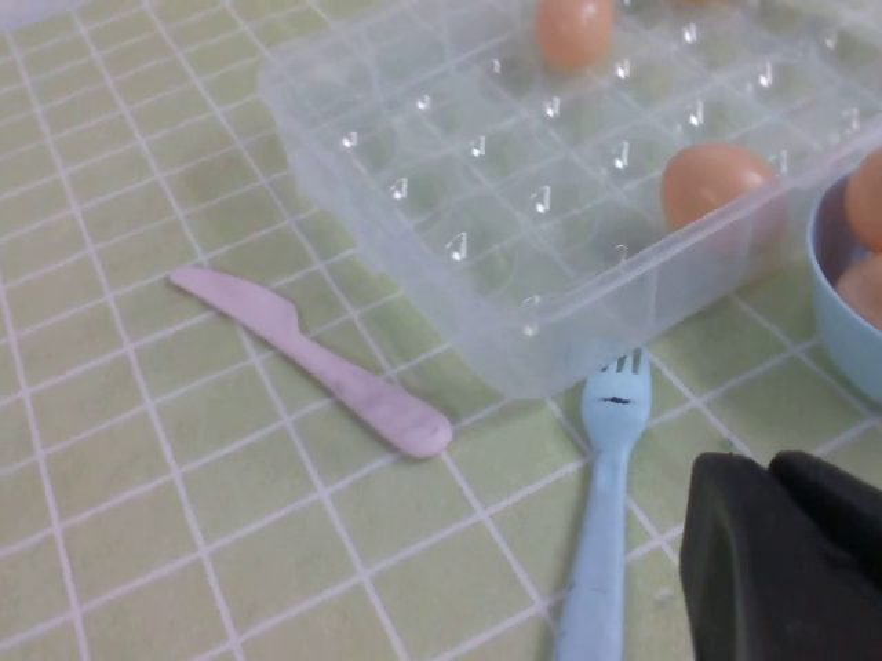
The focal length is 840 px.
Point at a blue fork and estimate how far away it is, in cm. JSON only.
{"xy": [616, 395], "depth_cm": 31.8}
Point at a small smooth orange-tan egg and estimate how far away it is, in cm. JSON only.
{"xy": [862, 214], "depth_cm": 31.2}
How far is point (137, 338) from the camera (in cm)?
39.1
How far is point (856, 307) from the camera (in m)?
0.296
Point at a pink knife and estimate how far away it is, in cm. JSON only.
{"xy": [403, 419], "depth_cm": 33.0}
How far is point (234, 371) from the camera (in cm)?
36.9
